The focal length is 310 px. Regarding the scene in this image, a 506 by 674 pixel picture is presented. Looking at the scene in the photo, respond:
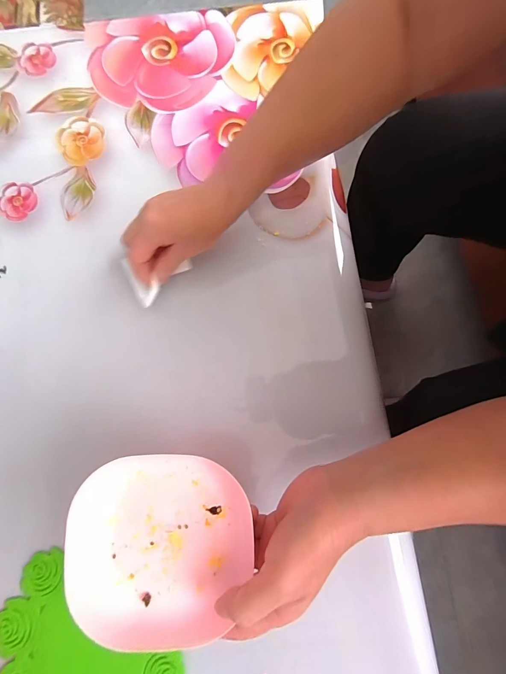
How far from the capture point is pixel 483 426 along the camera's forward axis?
0.777 feet

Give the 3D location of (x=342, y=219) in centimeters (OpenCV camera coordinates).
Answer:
(11.3, -14.8, 39.6)

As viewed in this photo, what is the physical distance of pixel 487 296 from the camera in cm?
72.2

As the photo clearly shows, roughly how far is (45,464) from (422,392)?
436mm

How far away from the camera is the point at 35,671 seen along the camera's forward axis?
286 millimetres

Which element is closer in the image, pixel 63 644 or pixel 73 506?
pixel 73 506

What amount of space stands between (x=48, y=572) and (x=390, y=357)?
71.1cm

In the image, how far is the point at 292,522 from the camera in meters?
0.21

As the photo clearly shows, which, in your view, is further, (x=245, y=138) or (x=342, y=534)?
(x=245, y=138)

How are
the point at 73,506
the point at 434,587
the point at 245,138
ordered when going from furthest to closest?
the point at 434,587 > the point at 245,138 > the point at 73,506

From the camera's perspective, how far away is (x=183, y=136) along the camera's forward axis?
407 millimetres

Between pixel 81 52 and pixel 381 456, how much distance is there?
62.9 cm

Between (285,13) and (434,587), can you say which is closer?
(285,13)

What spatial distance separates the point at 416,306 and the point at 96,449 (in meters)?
0.74

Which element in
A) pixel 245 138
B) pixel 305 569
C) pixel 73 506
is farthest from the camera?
pixel 245 138

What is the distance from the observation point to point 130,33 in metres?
0.44

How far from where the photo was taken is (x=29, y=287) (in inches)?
14.35

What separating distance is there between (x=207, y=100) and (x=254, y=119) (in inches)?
8.01

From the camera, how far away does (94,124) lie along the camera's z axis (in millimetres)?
415

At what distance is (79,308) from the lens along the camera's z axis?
0.36 metres

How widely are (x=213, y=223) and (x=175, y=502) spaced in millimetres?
245

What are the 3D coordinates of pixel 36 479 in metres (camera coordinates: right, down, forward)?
(-0.224, 0.147, 0.327)

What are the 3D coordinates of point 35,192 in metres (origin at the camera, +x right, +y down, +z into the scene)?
(-0.271, -0.180, 0.393)
